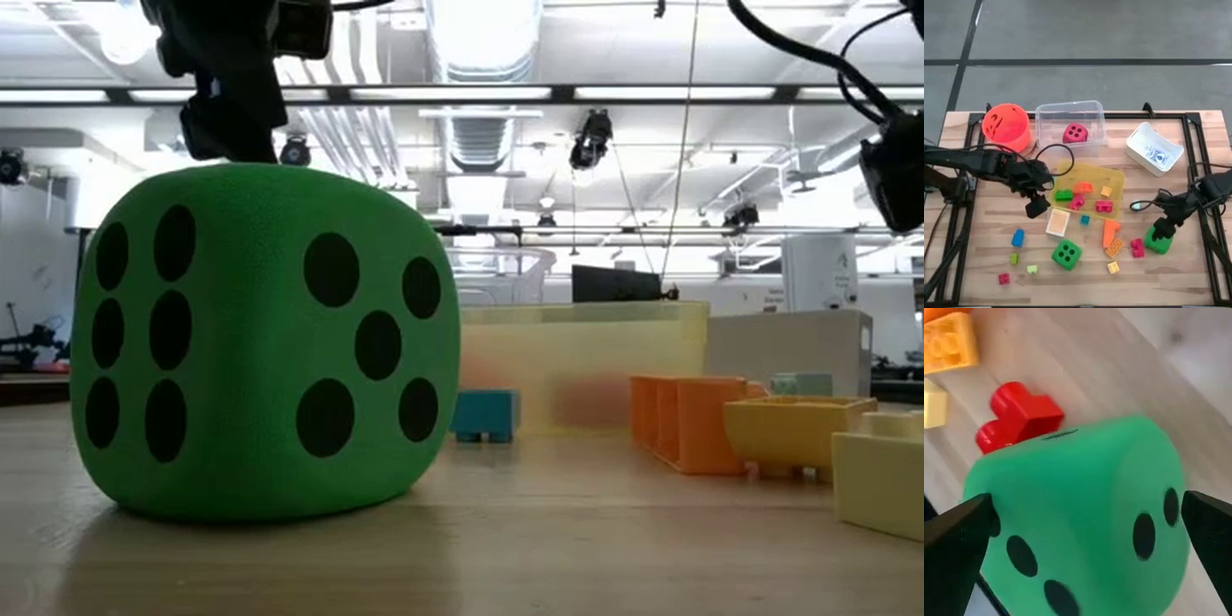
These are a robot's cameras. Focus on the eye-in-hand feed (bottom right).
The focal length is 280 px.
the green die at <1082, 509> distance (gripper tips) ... 0.023 meters
